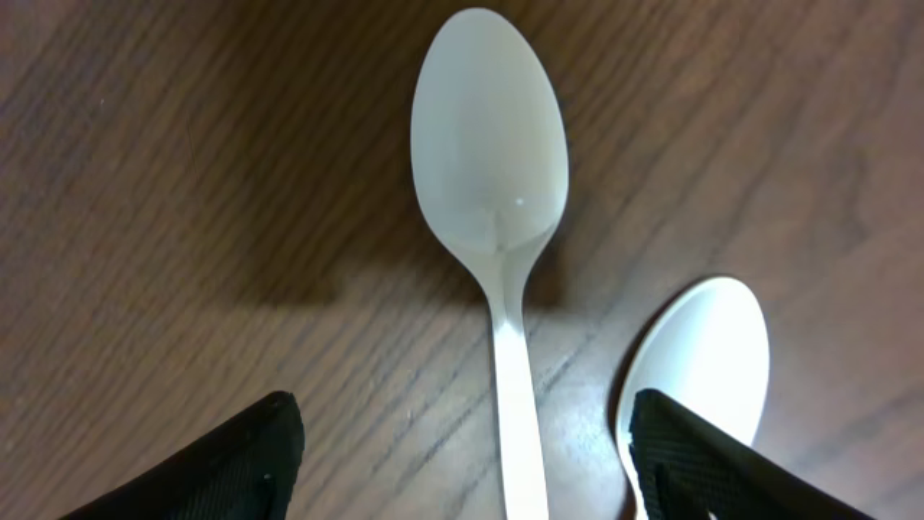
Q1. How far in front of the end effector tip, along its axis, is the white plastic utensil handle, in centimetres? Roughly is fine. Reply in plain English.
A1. Roughly 3 cm.

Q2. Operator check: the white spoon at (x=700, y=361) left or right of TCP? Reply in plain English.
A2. Right, no doubt.

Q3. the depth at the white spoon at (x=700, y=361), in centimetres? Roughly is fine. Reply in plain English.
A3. The depth is 12 cm.

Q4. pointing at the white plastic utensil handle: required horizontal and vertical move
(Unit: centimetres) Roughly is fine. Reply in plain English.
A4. Roughly 2 cm to the right and 3 cm down.

